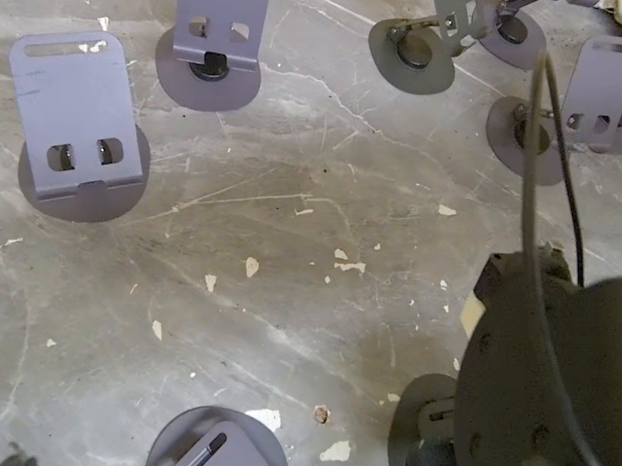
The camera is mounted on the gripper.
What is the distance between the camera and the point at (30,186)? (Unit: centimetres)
30.1
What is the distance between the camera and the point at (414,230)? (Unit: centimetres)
38.5
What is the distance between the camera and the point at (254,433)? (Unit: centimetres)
29.6
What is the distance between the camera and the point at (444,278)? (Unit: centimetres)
37.8
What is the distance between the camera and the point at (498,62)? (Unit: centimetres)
48.9
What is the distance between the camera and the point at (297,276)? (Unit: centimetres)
34.0
